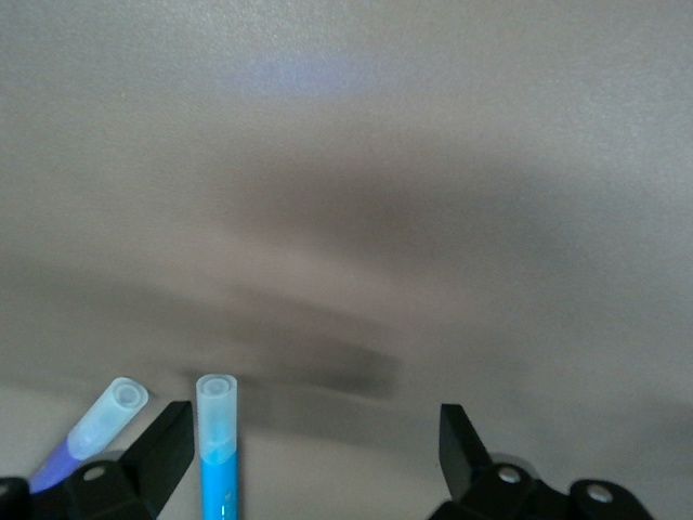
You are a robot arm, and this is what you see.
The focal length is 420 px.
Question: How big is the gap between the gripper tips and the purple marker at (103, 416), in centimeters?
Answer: approx. 8.7 centimeters

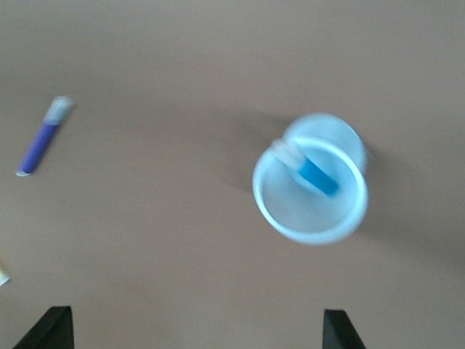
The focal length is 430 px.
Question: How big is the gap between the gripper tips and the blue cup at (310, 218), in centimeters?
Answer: approx. 23.9 centimeters

